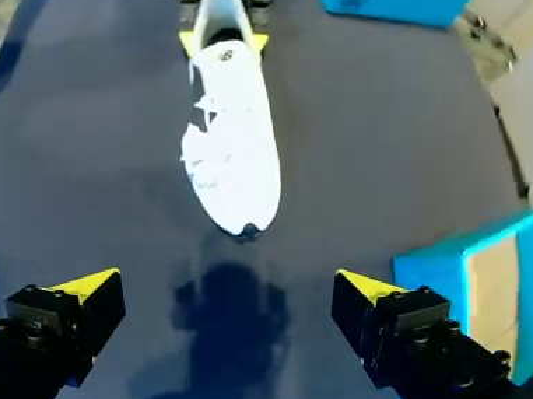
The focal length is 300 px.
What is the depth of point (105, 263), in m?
0.336
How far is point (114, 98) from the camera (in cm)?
39.7
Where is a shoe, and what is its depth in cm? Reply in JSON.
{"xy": [230, 153], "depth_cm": 30.0}
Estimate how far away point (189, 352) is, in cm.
30.7
